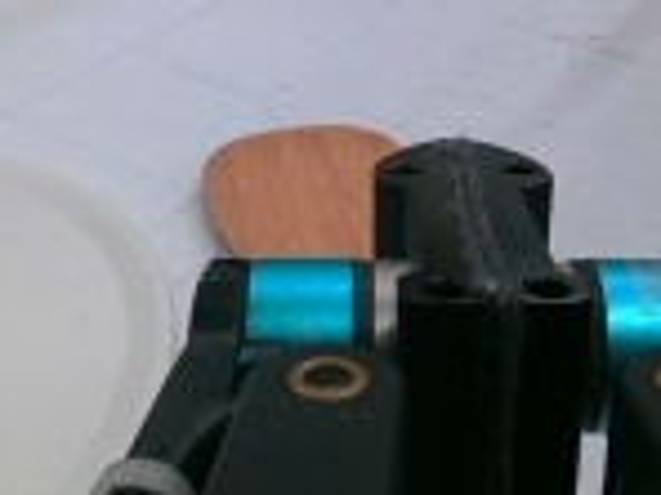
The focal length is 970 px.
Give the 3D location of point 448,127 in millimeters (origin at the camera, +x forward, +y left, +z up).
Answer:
(390, -48, 49)

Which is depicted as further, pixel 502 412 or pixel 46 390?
pixel 46 390

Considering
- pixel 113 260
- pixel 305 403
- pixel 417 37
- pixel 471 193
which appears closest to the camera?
pixel 305 403

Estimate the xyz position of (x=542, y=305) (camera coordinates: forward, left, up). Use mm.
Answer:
(72, -16, -4)

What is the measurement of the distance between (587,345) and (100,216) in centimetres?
25.9

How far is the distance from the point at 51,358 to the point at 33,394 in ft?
0.04

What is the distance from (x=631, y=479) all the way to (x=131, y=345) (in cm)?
21.5

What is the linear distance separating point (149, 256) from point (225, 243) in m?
0.03

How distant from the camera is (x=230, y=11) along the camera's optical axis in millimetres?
470

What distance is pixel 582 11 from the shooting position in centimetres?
48.2

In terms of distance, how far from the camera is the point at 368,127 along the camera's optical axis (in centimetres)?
38.7

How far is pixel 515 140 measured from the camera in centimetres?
38.2

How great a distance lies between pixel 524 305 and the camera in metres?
0.07

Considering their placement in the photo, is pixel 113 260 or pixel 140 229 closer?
pixel 113 260

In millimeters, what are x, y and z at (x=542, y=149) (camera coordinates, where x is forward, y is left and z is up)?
(376, -83, 39)

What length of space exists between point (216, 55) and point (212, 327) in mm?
372

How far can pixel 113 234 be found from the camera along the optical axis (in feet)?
1.01

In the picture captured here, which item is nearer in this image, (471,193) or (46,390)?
(471,193)

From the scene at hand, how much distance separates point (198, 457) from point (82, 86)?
361 millimetres

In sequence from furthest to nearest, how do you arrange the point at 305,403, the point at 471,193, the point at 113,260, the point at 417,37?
the point at 417,37 > the point at 113,260 > the point at 471,193 > the point at 305,403

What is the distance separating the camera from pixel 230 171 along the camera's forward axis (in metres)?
0.34

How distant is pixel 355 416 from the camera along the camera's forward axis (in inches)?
2.45

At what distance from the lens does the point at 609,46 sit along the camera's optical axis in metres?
0.45
